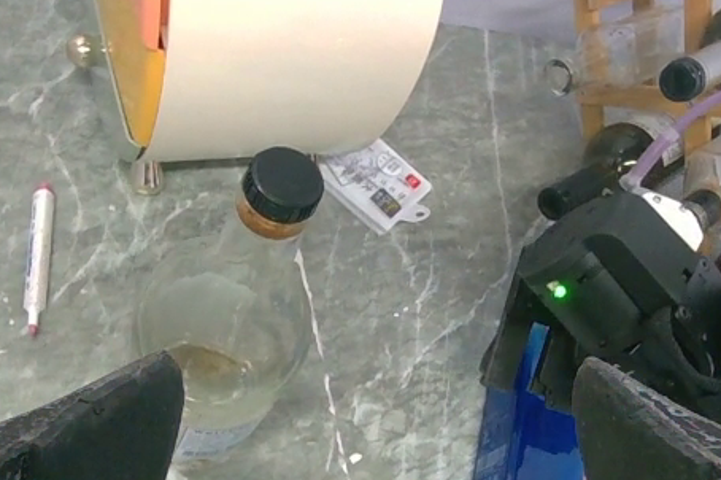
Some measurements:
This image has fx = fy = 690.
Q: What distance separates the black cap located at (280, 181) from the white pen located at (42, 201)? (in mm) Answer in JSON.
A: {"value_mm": 300}
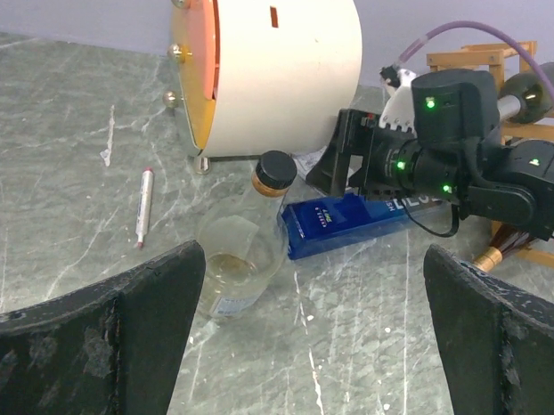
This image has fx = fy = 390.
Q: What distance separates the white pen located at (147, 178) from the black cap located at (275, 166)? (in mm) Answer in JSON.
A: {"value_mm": 299}
